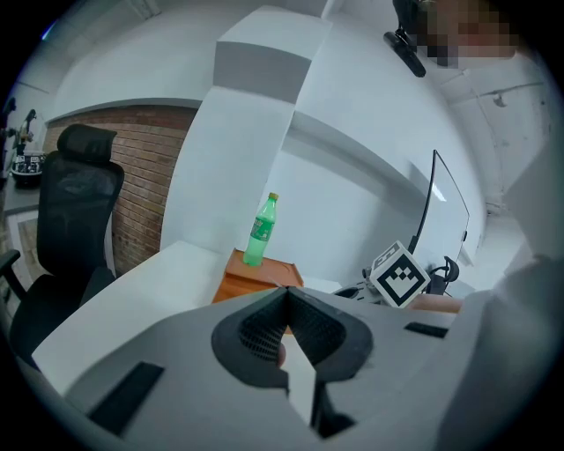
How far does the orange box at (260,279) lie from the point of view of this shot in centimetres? Roughly 35.7 centimeters.
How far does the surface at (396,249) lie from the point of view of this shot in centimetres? Roughly 15.3 centimeters.
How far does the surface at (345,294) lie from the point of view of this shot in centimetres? Roughly 22.2 centimeters.
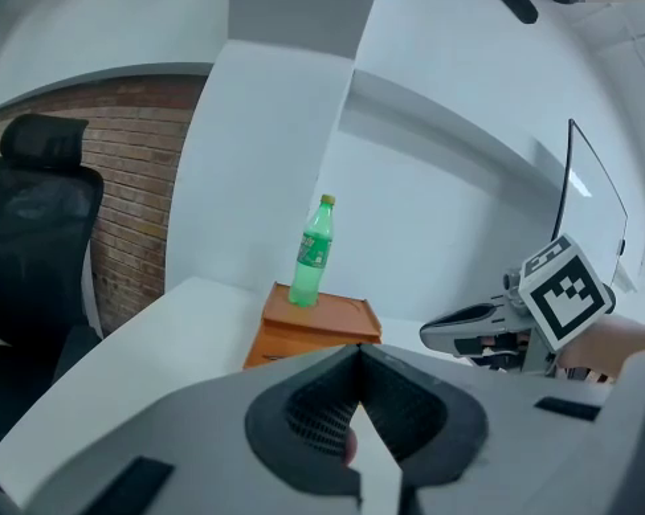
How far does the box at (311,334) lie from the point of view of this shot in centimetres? Roughly 38.7 centimeters.
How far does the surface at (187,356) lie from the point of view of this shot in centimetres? Roughly 29.1 centimeters.
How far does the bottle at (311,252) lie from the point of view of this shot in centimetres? Roughly 38.7 centimeters.
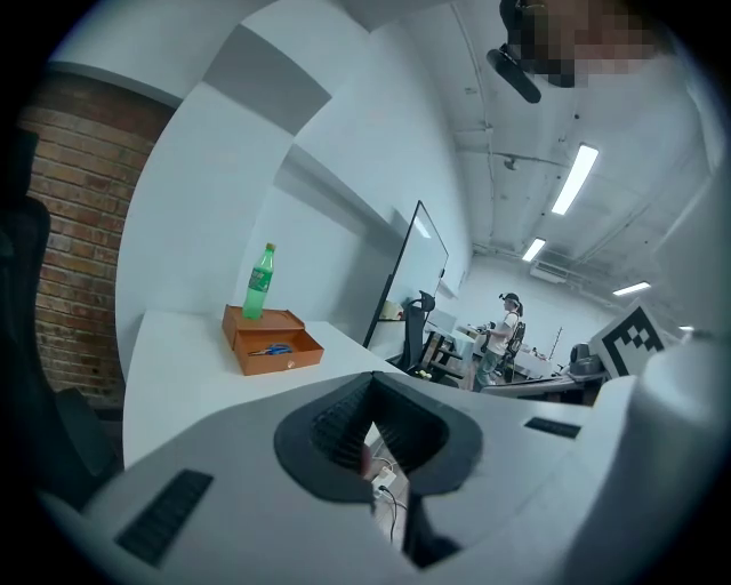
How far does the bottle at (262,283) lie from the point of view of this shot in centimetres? Roughly 46.0 centimeters.
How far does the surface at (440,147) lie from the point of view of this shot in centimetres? Roughly 137.9 centimeters.
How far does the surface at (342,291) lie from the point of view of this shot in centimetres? Roughly 121.8 centimeters.
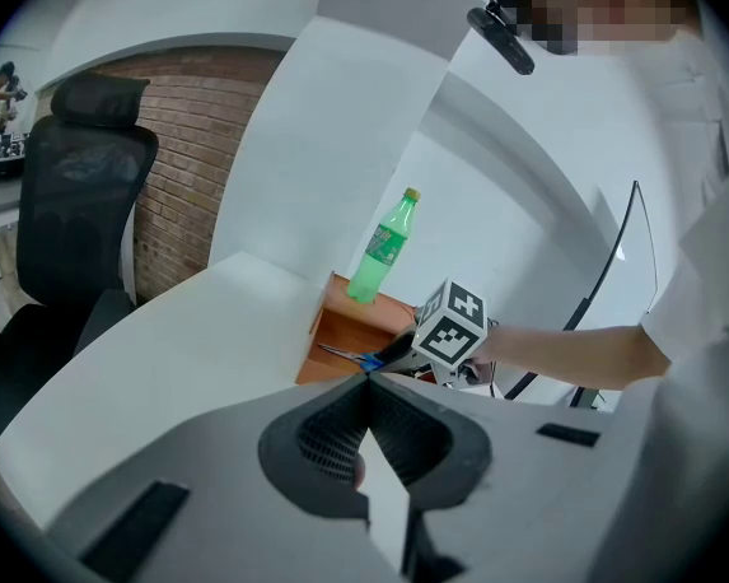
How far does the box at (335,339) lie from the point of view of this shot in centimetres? Roughly 35.1 centimeters.
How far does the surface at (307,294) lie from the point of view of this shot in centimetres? Roughly 45.0 centimeters.
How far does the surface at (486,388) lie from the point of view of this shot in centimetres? Roughly 43.2 centimeters.
